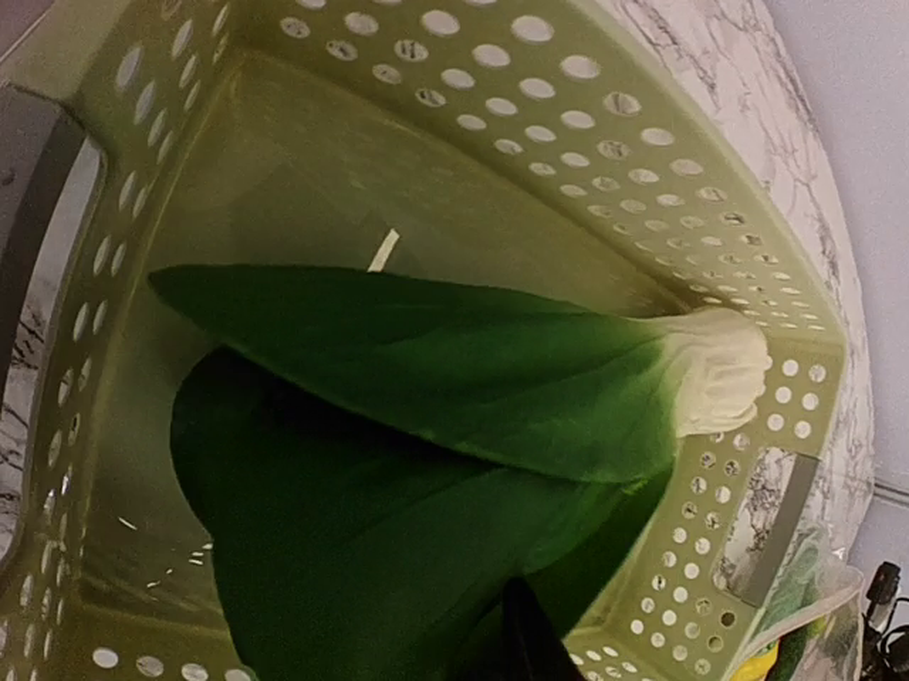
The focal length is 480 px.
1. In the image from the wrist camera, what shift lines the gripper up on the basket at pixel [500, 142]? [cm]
Right 1.0 centimetres / up 8.8 centimetres
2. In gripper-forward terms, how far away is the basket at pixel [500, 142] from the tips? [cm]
Approximately 9.0 centimetres
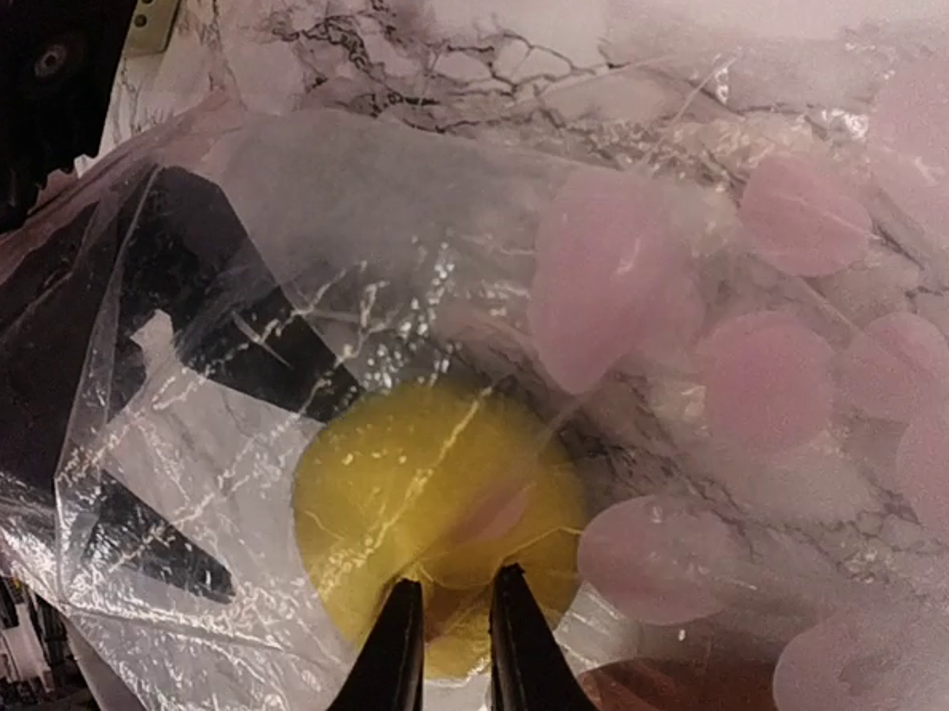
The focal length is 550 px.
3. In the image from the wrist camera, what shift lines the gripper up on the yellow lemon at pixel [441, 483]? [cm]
Left 0.2 centimetres / up 0.9 centimetres
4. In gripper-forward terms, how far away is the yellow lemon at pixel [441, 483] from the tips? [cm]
Approximately 2.4 centimetres
